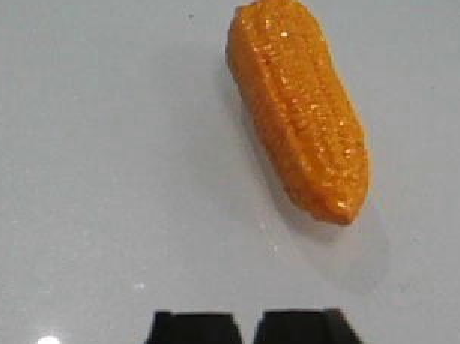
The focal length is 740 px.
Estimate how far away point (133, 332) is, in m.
0.265
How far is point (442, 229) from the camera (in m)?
0.309
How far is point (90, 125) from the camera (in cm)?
34.7
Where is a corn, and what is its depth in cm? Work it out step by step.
Position in the image: (310, 132)
Edges: (256, 131), (346, 93)
Size in pixels = sqrt((346 - 256)**2 + (131 - 93)**2) = 98 px
Actual size ~ 4.2 cm
Distance = focal length * actual size / size in pixels = 740 * 4.2 / 98 = 31.7 cm
